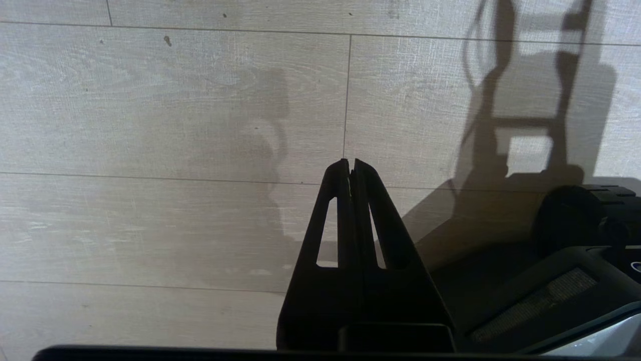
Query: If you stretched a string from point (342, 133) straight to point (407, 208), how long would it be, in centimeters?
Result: Around 14.8 cm
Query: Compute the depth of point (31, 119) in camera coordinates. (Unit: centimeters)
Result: Around 43.6 cm
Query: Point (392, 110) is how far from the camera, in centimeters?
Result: Around 42.2 cm
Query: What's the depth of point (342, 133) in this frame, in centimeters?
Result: Around 43.5 cm
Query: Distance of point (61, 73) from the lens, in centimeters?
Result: Around 41.2 cm
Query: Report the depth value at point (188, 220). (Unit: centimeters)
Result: Around 49.1 cm
